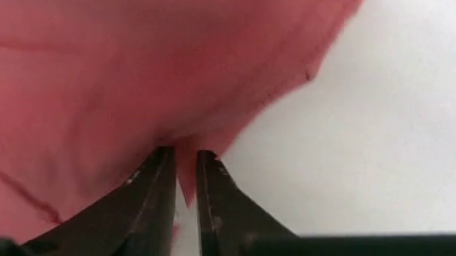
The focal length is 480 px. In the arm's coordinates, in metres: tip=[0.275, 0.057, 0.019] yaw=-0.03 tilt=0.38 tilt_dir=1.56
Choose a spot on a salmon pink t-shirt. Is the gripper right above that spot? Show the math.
Salmon pink t-shirt: at (35, 16)
Where the gripper would land: (187, 147)
Error right in the picture ≈ -0.042 m
Error up in the picture ≈ 0.044 m
Picture right, in the arm's axes = (cos(yaw), sin(yaw)) = (cos(-0.03), sin(-0.03)) = (1.000, -0.030)
Picture up, in the arm's axes = (-sin(yaw), cos(yaw)) = (0.030, 1.000)
Move = error right × picture right + error up × picture up = -0.042 × (1.000, -0.030) + 0.044 × (0.030, 1.000) = (-0.041, 0.045) m
New position = tip + move = (0.275, 0.057) + (-0.041, 0.045) = (0.234, 0.102) m
Distance to move = √((-0.041)² + 0.045²) = 0.061 m
Lined up (within 0.02 m)? 0.061 ≥ 0.02, so no
